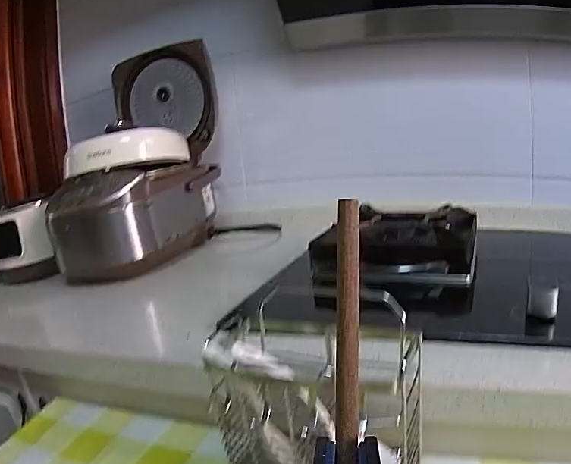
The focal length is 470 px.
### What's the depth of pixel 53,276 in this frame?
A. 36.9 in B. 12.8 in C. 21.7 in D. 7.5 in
A

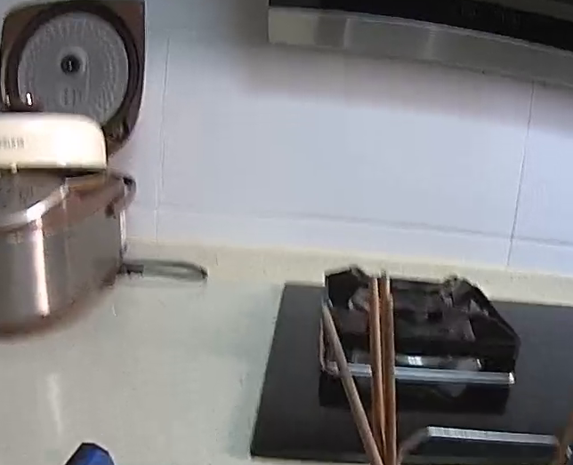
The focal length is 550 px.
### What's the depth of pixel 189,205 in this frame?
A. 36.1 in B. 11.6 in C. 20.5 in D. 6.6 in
A

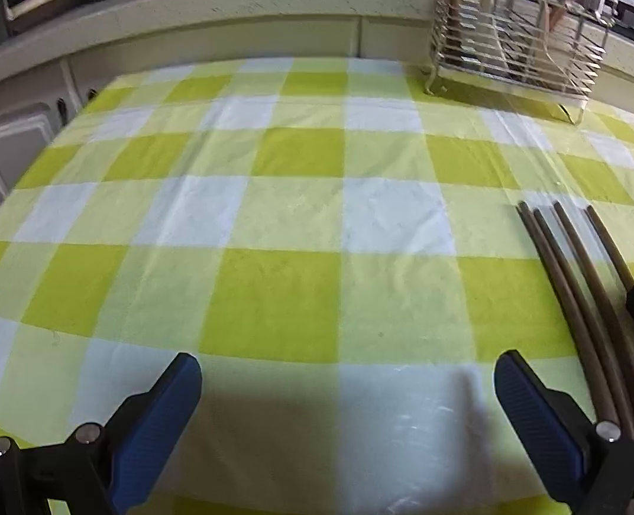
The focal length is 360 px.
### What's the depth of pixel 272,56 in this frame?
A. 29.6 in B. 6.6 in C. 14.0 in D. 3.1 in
C

